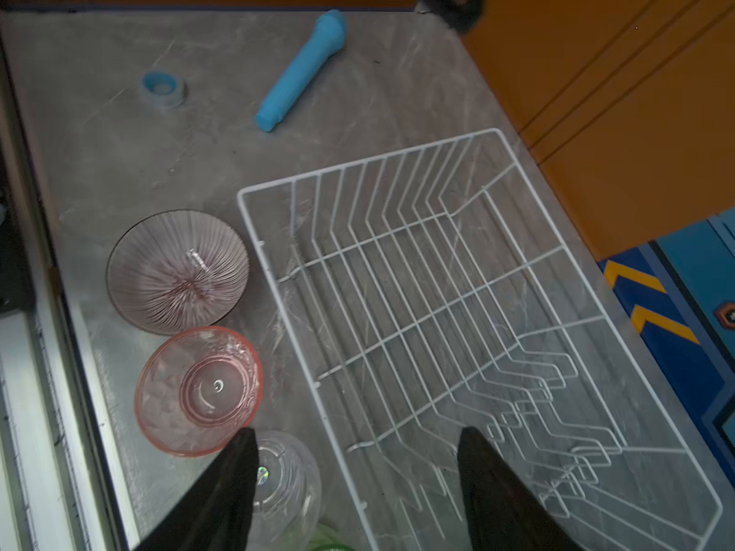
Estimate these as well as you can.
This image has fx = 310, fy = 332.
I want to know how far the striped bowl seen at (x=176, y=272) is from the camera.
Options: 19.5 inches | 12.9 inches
12.9 inches
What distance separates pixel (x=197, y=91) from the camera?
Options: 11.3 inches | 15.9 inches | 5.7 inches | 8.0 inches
15.9 inches
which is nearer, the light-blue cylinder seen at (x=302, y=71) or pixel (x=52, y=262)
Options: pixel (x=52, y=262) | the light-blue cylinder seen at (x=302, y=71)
pixel (x=52, y=262)
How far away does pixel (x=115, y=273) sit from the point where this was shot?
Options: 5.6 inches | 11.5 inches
11.5 inches
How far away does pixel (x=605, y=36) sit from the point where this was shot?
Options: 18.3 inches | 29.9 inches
18.3 inches
